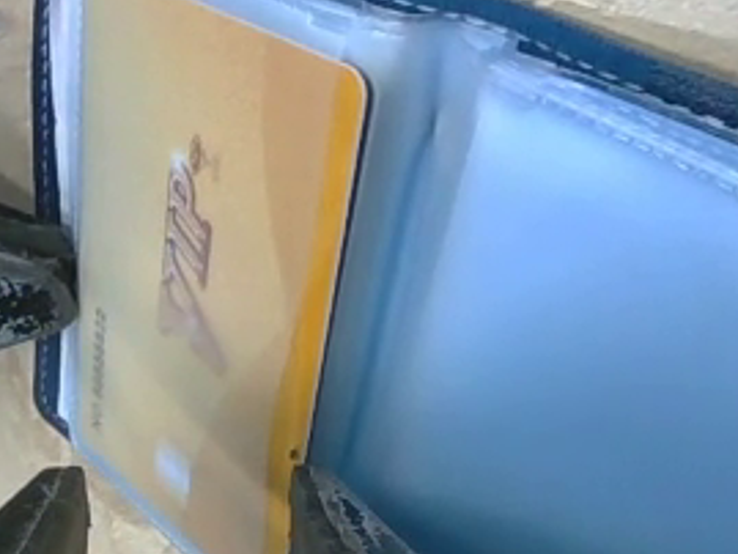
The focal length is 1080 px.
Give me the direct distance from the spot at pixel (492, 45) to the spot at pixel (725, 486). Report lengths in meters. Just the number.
0.050
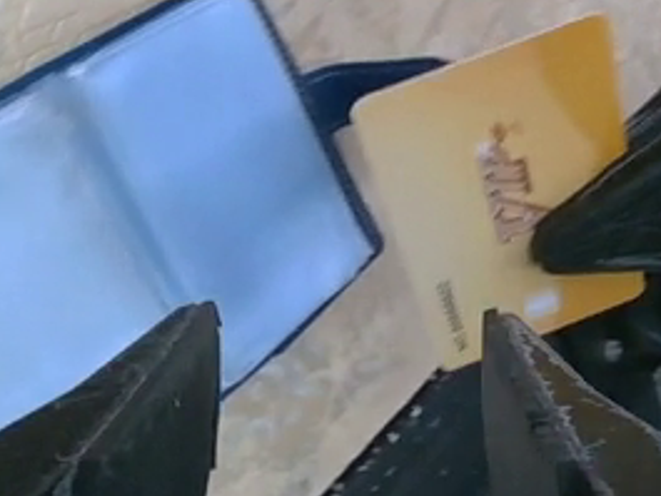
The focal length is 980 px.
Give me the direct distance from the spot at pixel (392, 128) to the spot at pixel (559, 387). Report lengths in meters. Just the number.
0.091
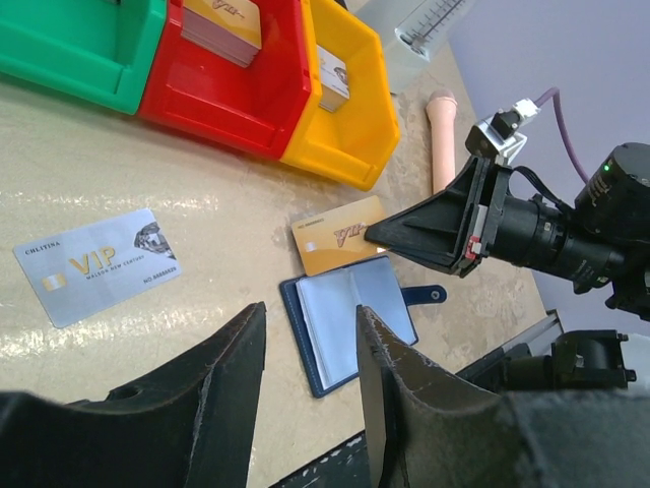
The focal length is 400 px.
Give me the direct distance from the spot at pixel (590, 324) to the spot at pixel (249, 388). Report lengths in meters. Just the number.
0.801
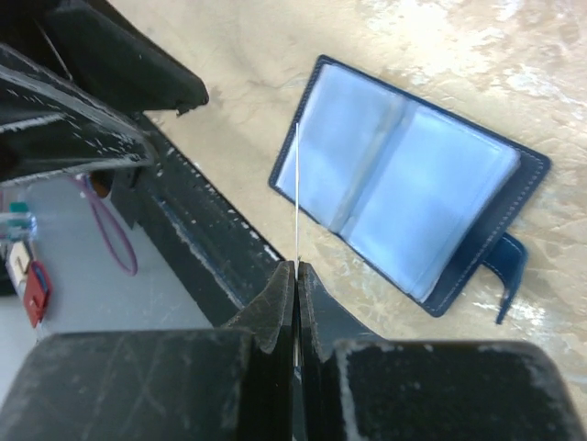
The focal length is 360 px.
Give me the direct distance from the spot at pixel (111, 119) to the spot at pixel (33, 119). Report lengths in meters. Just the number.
0.034
